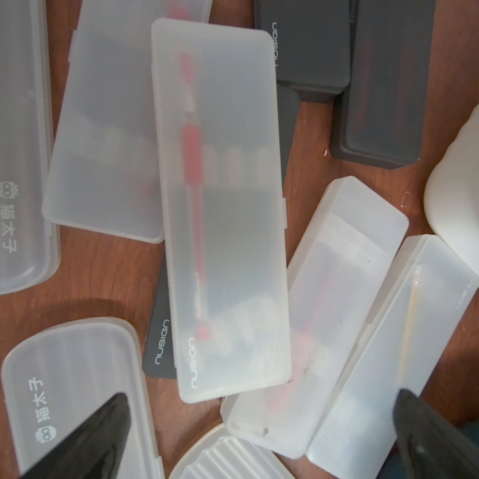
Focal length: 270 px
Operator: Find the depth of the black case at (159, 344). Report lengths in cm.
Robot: 17.2cm
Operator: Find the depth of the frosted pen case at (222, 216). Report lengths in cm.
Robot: 16.1cm
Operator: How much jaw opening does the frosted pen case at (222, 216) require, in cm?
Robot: 7.3cm
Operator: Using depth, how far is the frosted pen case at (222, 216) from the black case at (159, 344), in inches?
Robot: 3.4in
